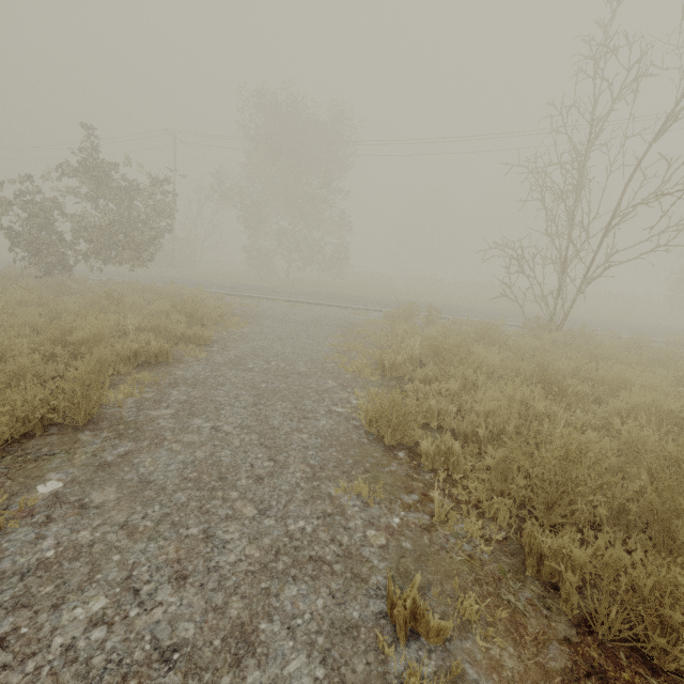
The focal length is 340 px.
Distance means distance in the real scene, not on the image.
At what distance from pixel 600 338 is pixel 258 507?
387 inches

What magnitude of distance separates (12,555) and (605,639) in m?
3.36

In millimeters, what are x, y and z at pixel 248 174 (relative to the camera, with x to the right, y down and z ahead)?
(-6644, -11883, 24297)

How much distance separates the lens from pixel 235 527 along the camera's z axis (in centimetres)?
237

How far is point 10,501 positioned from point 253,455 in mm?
1735

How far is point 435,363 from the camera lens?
619cm

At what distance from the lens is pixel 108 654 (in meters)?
1.56

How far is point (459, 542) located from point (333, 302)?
1280 cm

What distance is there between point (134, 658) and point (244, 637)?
0.48 metres

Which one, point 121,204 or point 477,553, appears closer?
point 477,553

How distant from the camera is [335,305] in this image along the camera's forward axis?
14375mm

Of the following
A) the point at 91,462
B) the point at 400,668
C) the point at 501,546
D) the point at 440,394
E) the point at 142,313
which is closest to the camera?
the point at 400,668

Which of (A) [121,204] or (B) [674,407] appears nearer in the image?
(B) [674,407]

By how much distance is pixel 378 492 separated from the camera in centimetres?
277

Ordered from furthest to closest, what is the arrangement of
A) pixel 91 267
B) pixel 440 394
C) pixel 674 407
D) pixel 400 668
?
pixel 91 267 → pixel 440 394 → pixel 674 407 → pixel 400 668

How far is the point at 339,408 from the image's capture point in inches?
178

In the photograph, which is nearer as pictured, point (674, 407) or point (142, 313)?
point (674, 407)

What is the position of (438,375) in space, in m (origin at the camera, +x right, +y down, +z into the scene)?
(1.45, 0.50, 5.12)

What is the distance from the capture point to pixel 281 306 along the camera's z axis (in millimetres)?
13547

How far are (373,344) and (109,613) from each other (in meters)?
7.35

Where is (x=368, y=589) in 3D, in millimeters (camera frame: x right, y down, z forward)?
(152, 1437, 1986)

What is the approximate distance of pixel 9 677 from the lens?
1454 mm

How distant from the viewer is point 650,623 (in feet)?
5.42
